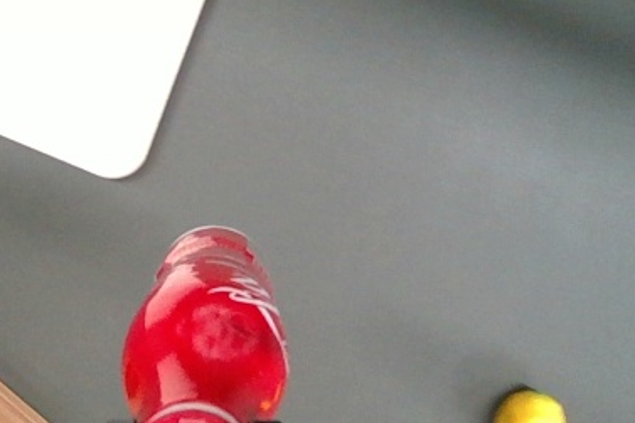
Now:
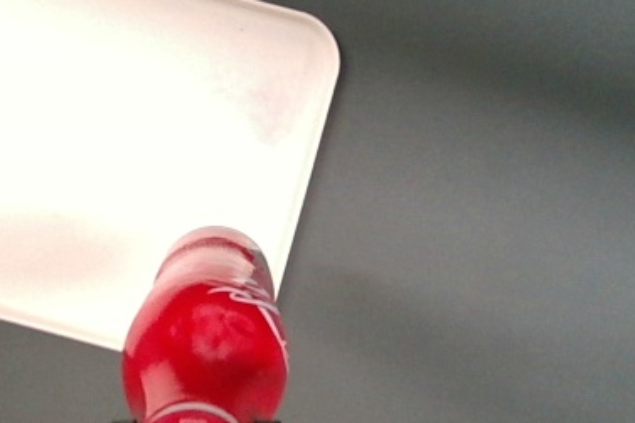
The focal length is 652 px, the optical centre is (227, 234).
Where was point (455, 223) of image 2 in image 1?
[315, 73]
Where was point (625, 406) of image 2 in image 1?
[437, 249]
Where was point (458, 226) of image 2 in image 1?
[317, 76]
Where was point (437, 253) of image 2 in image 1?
[297, 97]
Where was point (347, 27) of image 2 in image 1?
out of view
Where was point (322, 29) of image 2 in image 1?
out of view
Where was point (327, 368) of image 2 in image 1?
[197, 184]
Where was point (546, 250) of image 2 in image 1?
[387, 106]
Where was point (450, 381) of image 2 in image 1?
[296, 208]
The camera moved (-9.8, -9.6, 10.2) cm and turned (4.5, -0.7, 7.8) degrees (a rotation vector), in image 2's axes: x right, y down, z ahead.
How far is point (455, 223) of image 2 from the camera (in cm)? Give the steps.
Match in image 1: (315, 73)
Lens distortion: small
Corrected for the turn = (315, 73) rotated by (-4.5, 0.7, -7.8) degrees = (303, 115)
Shift in x = 303 − 455 = -152 px
Pixels from centre = 303 − 227 = 76 px
Depth = (focal length × move right − pixels from centre × move ahead) / shift = (652 × (-9.8) − 76 × 10.2) / (-152) = (-6389.6 − 775.2) / (-152) = -7164.8 / (-152) = 47.1 cm
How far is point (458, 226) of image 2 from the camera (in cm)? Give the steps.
Match in image 1: (317, 76)
Lens distortion: small
Corrected for the turn = (317, 76) rotated by (-4.5, 0.7, -7.8) degrees = (305, 118)
Shift in x = 305 − 458 = -153 px
Pixels from centre = 305 − 227 = 78 px
Depth = (focal length × move right − pixels from centre × move ahead) / shift = (652 × (-9.8) − 78 × 10.2) / (-153) = (-6389.6 − 795.6) / (-153) = -7185.2 / (-153) = 47.0 cm
